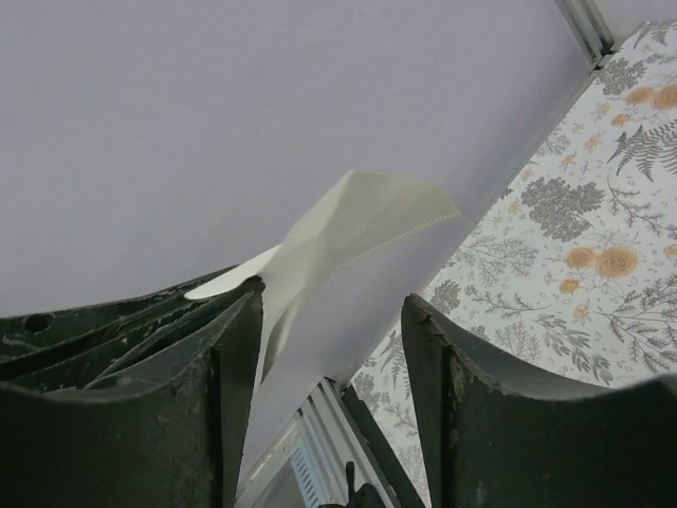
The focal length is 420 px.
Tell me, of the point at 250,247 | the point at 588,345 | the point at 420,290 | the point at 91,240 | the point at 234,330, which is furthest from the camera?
the point at 420,290

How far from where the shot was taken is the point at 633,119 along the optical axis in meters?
0.54

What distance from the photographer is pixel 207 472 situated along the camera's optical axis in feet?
0.29

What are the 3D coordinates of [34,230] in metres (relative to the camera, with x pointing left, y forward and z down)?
(0.363, 0.492, -0.030)

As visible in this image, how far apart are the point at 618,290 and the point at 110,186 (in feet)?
1.97

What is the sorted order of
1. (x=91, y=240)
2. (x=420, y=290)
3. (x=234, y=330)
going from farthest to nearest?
(x=420, y=290) → (x=91, y=240) → (x=234, y=330)

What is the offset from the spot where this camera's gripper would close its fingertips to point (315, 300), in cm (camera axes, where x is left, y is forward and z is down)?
(3.2, 52.1, 5.4)

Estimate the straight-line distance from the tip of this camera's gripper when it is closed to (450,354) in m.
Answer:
0.06

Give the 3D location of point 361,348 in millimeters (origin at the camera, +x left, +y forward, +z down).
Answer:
(-43, 723, 162)

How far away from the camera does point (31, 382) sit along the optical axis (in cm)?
13.9

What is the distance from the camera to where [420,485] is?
502 mm

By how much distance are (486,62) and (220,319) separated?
644 mm

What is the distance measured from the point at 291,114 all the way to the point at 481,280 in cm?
35.0

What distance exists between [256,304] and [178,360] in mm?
54

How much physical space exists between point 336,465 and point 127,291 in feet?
1.27

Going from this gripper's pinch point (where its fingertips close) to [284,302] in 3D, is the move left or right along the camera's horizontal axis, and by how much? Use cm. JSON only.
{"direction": "left", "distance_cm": 1.9}

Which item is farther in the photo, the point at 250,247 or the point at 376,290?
the point at 376,290

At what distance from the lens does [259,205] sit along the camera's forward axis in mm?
581

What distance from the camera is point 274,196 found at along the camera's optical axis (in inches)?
22.97

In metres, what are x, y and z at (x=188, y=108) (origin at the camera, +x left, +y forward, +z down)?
(0.181, 0.504, -0.180)

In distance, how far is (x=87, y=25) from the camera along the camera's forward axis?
439 millimetres

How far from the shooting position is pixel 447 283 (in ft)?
2.08

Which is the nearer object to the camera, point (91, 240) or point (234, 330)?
point (234, 330)

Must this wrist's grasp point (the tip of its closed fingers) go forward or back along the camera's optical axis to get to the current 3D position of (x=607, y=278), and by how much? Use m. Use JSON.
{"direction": "forward", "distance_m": 0.311}

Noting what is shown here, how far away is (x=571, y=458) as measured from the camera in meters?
0.05

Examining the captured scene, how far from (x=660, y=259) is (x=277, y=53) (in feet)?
1.63

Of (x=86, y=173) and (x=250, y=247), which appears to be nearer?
(x=86, y=173)
